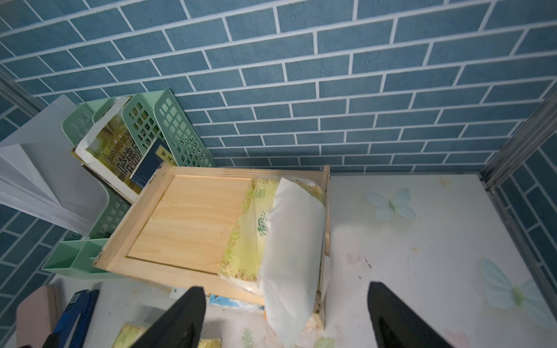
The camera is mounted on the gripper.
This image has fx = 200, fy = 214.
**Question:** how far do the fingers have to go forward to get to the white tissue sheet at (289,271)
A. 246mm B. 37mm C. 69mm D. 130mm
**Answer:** C. 69mm

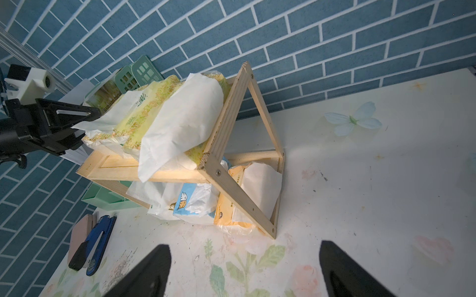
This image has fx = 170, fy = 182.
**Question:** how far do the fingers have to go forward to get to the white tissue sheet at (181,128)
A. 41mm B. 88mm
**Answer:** B. 88mm

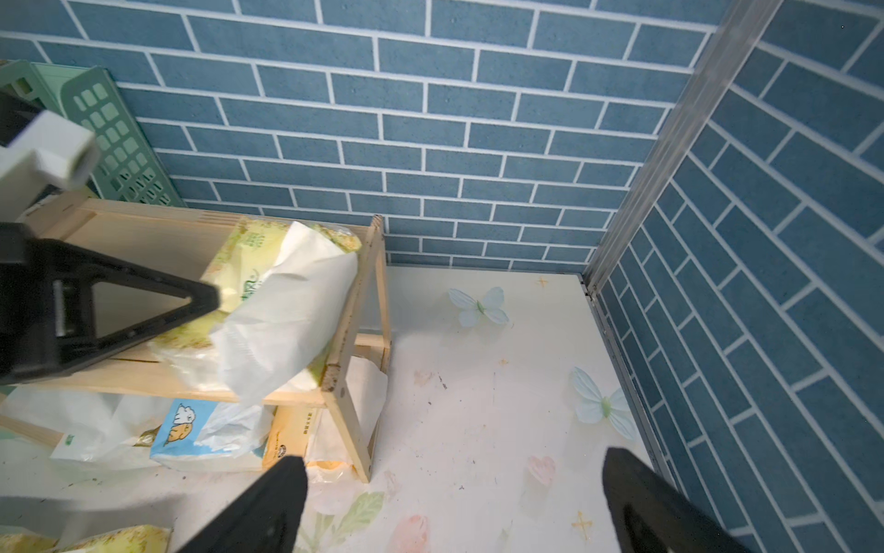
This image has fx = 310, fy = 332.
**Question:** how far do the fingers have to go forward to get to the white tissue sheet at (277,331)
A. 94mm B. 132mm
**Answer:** A. 94mm

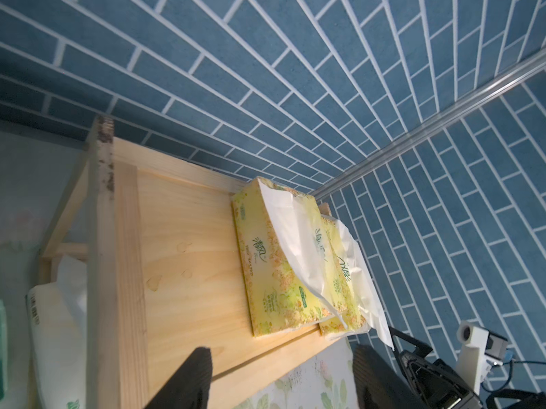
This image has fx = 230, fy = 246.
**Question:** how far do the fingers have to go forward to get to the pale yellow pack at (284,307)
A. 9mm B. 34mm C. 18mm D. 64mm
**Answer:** D. 64mm

